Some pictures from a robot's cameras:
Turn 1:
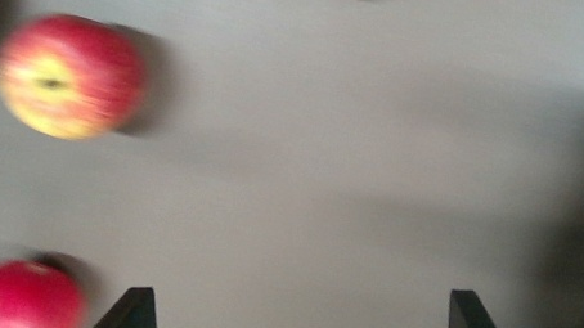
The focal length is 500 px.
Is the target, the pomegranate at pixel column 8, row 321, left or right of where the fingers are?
Left
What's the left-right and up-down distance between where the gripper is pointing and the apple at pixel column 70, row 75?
0.136 m left, 0.081 m up
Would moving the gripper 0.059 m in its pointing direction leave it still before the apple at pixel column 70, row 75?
Yes
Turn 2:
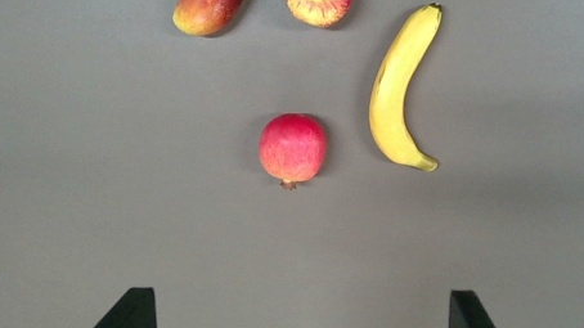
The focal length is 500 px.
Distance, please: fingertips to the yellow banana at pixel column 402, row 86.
Roughly 0.417 m
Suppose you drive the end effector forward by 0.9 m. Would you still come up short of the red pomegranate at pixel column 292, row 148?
No
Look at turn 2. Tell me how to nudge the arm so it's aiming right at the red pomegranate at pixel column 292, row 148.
0.035 m left, 0.006 m up
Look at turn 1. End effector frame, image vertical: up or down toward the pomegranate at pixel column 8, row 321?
Down
